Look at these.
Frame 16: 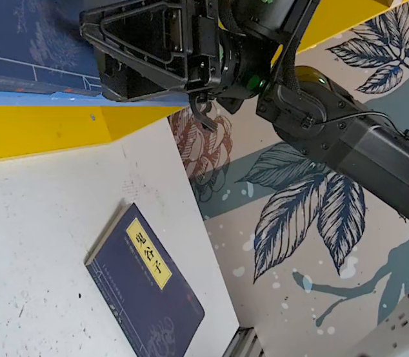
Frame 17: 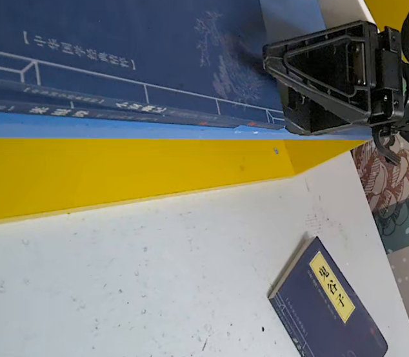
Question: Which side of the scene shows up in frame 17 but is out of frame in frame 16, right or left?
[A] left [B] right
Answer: A

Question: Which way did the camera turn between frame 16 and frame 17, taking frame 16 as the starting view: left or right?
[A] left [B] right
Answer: A

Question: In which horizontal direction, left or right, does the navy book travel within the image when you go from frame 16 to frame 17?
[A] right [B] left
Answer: A

